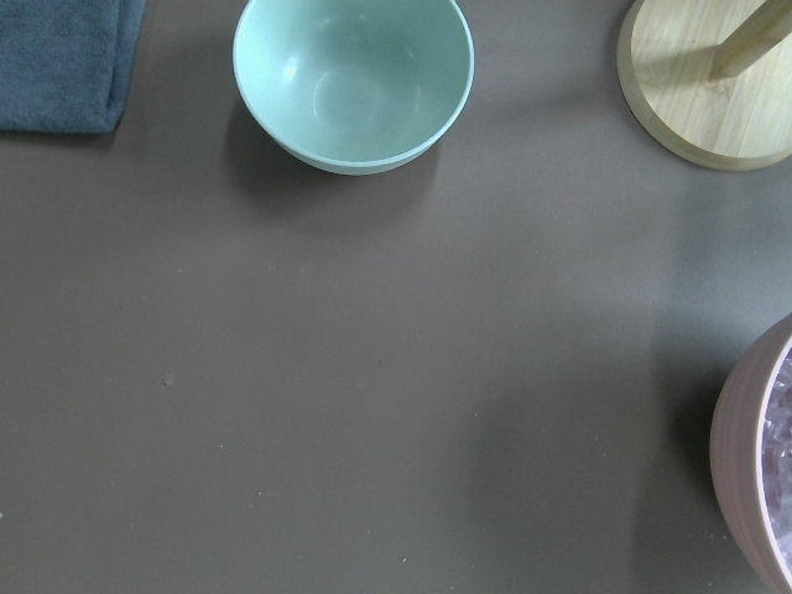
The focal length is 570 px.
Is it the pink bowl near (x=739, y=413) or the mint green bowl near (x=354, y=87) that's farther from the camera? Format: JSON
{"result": "mint green bowl"}
